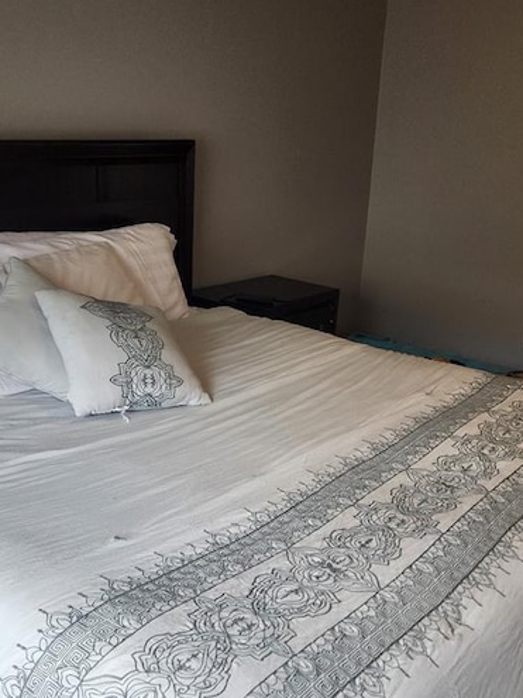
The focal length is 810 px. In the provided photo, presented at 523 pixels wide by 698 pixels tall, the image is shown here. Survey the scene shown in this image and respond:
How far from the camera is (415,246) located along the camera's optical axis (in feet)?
15.5

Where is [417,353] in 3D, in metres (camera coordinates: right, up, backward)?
(0.86, -0.03, -4.50)

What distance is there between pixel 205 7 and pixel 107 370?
2.01m

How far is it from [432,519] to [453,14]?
3.40 meters

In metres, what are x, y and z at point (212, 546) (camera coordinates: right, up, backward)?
(-0.09, -0.38, -1.53)

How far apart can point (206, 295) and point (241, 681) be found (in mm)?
2656

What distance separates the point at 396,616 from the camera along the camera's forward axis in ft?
4.44

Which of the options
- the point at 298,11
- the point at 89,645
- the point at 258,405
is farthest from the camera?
the point at 298,11

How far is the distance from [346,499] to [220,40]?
8.24 ft

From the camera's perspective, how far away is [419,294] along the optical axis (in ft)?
15.6

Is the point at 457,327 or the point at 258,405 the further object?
the point at 457,327

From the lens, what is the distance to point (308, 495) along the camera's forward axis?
1.77 m

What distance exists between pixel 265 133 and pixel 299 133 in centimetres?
26

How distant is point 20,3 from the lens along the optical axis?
110 inches

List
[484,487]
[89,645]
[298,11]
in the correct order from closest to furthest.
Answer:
[89,645] < [484,487] < [298,11]

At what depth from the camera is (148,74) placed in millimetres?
3327

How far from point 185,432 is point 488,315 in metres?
2.87

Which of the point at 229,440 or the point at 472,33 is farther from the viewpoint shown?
the point at 472,33

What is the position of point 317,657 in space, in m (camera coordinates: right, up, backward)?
(0.09, -0.48, -1.23)

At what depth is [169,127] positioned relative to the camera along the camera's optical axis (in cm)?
349

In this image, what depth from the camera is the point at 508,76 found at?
422cm

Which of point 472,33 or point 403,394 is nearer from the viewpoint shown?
point 403,394

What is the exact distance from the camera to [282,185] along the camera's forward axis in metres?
4.19
